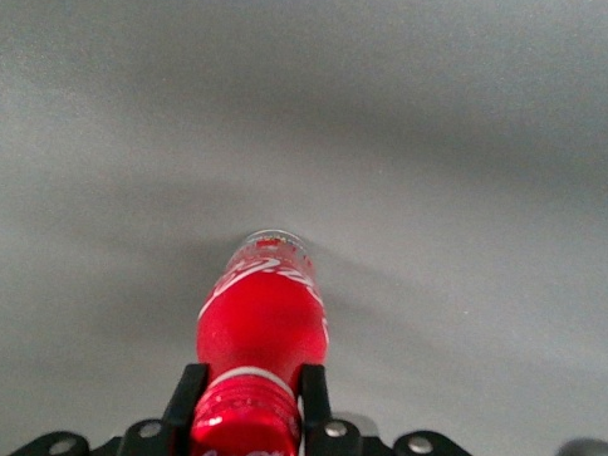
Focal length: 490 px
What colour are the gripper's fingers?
Black

distance from camera to point column 122, row 358? [inches]
~11.7 inches.

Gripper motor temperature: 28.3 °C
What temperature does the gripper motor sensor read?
The gripper motor temperature reads 28.3 °C.

Out of the coke bottle at column 261, row 314 and point column 170, row 308, which is closer in?
The coke bottle at column 261, row 314.

Tell me how far into the scene point column 317, row 305 sits, measured from the camera. [inches]
~6.6 inches.

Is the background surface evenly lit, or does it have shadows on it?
It has soft shadows

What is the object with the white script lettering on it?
It is a Coca-Cola bottle.

